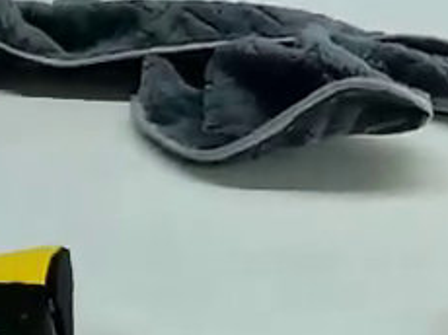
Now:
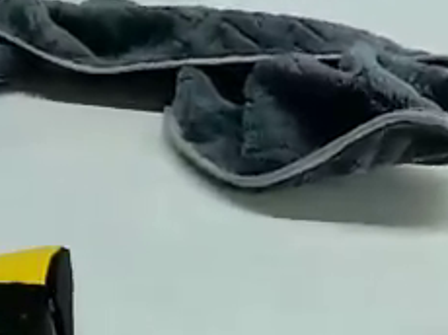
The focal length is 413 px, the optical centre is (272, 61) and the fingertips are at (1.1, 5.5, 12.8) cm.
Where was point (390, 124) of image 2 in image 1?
[339, 92]
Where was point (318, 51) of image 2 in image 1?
[275, 35]
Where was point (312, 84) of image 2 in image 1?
[268, 63]
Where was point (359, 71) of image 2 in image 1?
[310, 47]
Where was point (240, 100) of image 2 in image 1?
[201, 84]
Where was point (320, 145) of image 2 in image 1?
[272, 115]
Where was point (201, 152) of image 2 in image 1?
[166, 134]
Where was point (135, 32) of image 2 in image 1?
[101, 25]
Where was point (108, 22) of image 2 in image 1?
[77, 18]
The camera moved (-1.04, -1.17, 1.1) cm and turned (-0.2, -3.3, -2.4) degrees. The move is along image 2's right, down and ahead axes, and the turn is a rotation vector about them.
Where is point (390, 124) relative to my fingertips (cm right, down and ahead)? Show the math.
Match in image 1: (339, 92)
Lens distortion: small
Without the rotation = (339, 92) rotated by (0.2, 3.3, 2.4) degrees = (362, 94)
Shift in y = 94 - 124 = -30 px
Pixels from centre = 94 - 61 = 33 px
Depth = (focal length * move down - pixels from centre * move ahead) / shift = (413 * (-1.17) - 33 * 1.1) / (-30) = (-483.21 - 36.3) / (-30) = -519.51 / (-30) = 17.3 cm
Right of the camera ≈ 5.1 cm
Down from the camera ≈ 2.7 cm
From the fingertips = (right, down, depth) - fingertips = (5.1, 2.7, 17.3) - (1.1, 5.5, 12.8) = (4.0, -2.8, 4.5) cm
Between the fingers? no
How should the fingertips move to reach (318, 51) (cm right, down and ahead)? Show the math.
Match in image 1: (275, 35)
Lens distortion: small
Without the rotation = (275, 35) rotated by (0.2, 3.3, 2.4) degrees = (300, 34)
Shift in x = 300 - 318 = -18 px
Pixels from centre = 300 - 272 = 28 px
Depth = (focal length * move right - pixels from centre * move ahead) / shift = (413 * (-1.04) - 28 * 1.1) / (-18) = (-429.52 - 30.8) / (-18) = -460.32 / (-18) = 25.6 cm
Right of the camera = (x - centre x) * depth / focal length = (318 - 272) * 25.6 / 413 = 2.9 cm
Down from the camera = (y - centre y) * depth / focal length = (51 - 61) * 25.6 / 413 = -0.6 cm
From the fingertips = (right, down, depth) - fingertips = (2.9, -0.6, 25.6) - (1.1, 5.5, 12.8) = (1.8, -6.1, 12.8) cm
Between the fingers? no
